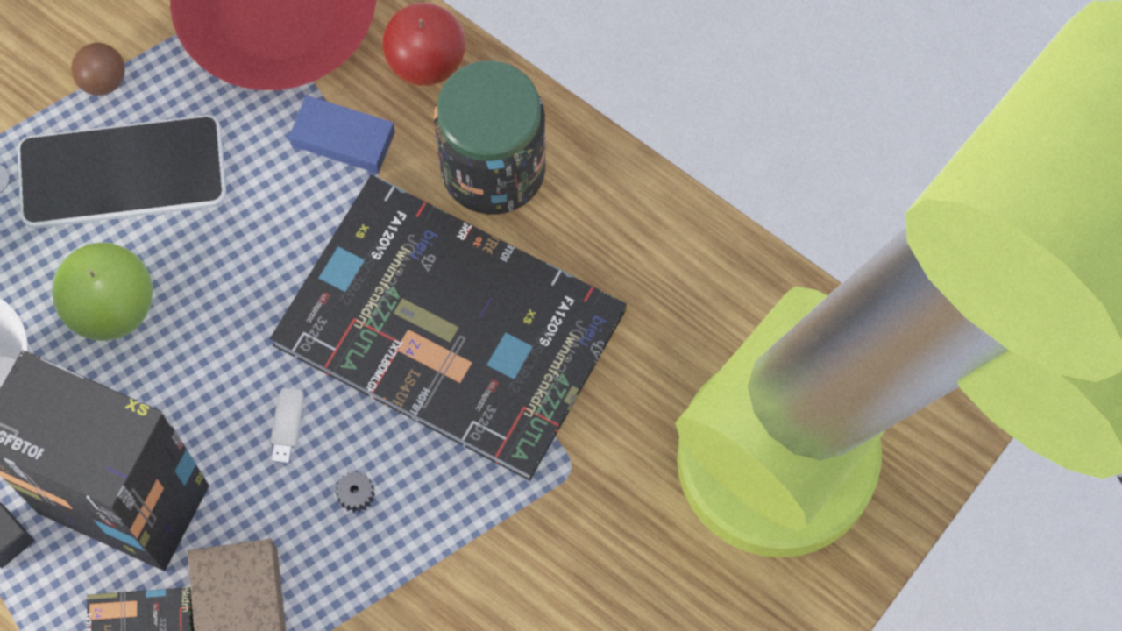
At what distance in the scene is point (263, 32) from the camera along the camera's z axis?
5.213 feet

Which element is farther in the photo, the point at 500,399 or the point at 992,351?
the point at 500,399

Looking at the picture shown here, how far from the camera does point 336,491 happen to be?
1.459 m

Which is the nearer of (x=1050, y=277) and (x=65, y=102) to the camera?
(x=1050, y=277)

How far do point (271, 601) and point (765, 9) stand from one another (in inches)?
47.19

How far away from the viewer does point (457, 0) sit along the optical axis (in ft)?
7.844

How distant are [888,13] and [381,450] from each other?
44.23 inches

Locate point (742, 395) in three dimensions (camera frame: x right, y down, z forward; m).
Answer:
(0.114, 0.051, 1.313)

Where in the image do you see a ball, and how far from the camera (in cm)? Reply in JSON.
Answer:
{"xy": [98, 68], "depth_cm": 154.2}

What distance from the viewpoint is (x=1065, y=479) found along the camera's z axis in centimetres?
220.4

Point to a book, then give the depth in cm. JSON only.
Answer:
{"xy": [449, 326], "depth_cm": 149.7}

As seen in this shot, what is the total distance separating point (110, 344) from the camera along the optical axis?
1510mm

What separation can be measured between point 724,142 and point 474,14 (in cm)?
32.4

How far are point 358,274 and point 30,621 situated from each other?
33.4 cm

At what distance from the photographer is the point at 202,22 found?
1585 mm

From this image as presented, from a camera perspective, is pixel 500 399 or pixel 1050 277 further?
pixel 500 399

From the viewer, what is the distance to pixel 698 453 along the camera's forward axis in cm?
137.5

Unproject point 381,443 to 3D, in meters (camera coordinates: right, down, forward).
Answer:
(-0.128, 0.091, 1.486)

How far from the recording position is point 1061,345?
2.812 ft
